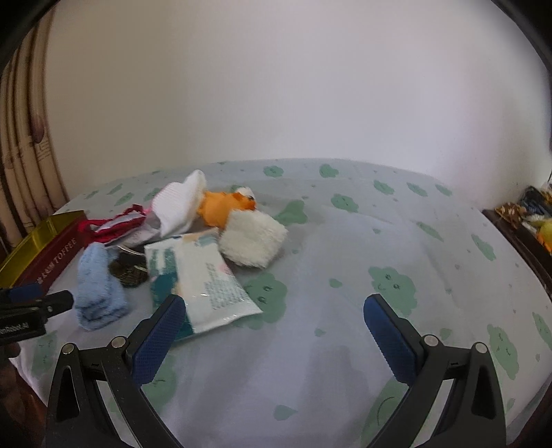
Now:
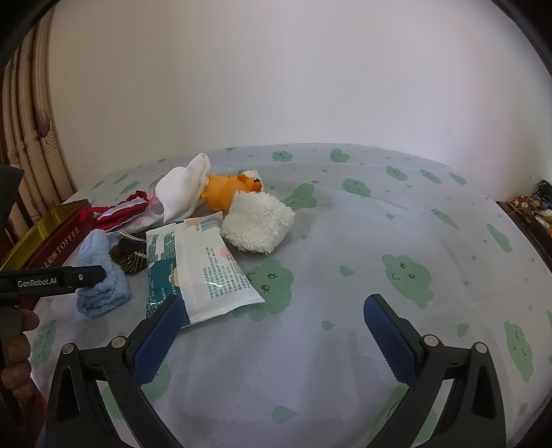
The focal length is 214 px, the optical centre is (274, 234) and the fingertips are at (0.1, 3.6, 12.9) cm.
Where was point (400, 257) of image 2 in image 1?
[385, 269]
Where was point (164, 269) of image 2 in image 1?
[166, 283]
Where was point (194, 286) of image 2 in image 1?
[196, 299]
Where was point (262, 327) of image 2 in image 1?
[260, 335]
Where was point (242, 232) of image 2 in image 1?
[239, 248]
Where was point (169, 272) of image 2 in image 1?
[171, 286]
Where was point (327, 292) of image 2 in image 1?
[318, 302]
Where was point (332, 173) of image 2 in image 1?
[321, 188]
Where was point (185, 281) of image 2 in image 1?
[187, 294]
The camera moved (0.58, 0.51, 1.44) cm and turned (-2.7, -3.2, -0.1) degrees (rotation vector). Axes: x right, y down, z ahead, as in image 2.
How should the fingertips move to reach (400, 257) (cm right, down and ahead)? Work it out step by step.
Match in image 1: (385, 269)
Lens distortion: too large to triangulate
Estimated depth ≈ 17.8 cm
Right of the camera ≈ 12.0 cm
Down from the camera ≈ 2.2 cm
Offset = (right, down, depth) − fingertips = (12.0, 2.2, 17.8) − (0.1, 3.6, 12.9) = (11.9, -1.4, 4.9) cm
Between the fingers? no
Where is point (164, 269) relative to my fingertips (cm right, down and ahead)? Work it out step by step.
Match in image 1: (166, 283)
Lens distortion: large, but it has little effect on this depth
Corrected for the turn = (166, 283) rotated by (2.7, 3.2, 0.1) degrees = (181, 271)
Shift in x = 181 − 164 = 17 px
Pixels from centre = 181 − 274 = -93 px
Depth = (focal length × move right − pixels from centre × move ahead) ÷ shift = (214 × 0.58 − (-93) × 1.44) ÷ 17 = (124.12 − (-133.92)) ÷ 17 = 258.04 ÷ 17 = 15.2 cm
Right of the camera ≈ -8.7 cm
Down from the camera ≈ 2.8 cm
Offset = (right, down, depth) − fingertips = (-8.7, 2.8, 15.2) − (0.1, 3.6, 12.9) = (-8.8, -0.8, 2.3) cm
Between the fingers? no
